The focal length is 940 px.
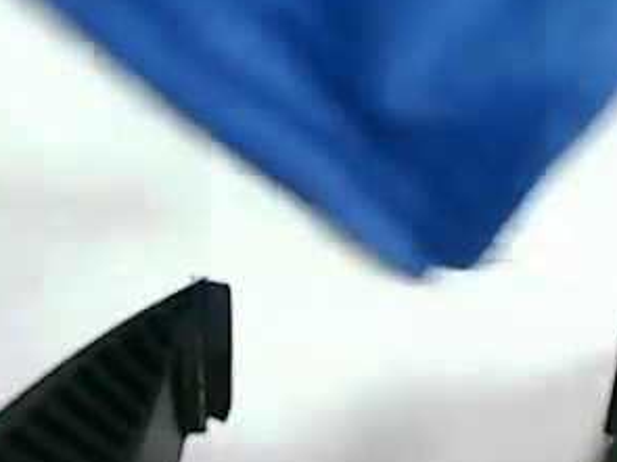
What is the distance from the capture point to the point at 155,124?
18.6cm

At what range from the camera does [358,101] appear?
0.186 metres

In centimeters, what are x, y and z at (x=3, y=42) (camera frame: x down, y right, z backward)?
(-3.5, -5.7, -17.5)

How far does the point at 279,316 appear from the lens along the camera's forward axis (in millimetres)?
212

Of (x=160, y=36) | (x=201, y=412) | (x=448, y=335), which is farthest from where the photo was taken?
(x=448, y=335)

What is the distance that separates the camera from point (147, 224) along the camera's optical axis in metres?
0.198

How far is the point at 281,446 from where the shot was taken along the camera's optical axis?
0.231 meters

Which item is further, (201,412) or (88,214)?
(88,214)

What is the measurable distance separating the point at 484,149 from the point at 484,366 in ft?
0.188

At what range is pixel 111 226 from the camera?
0.197 meters

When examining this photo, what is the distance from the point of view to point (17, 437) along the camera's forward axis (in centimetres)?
9.8

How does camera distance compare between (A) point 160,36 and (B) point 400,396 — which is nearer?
(A) point 160,36

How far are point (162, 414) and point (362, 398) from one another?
12.1 centimetres

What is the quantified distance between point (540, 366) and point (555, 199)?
0.044m

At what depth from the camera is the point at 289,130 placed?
18.8 centimetres

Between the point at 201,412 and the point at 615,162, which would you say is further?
the point at 615,162

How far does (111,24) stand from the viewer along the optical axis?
0.573ft

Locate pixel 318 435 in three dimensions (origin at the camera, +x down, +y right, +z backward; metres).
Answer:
(0.049, 0.002, -0.230)

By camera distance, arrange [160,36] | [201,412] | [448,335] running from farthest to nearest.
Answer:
1. [448,335]
2. [160,36]
3. [201,412]

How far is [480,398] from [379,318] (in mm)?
34

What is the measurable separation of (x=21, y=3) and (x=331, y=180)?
0.070 m

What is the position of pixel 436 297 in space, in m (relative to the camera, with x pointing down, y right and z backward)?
(0.015, 0.029, -0.214)

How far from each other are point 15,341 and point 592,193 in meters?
0.130
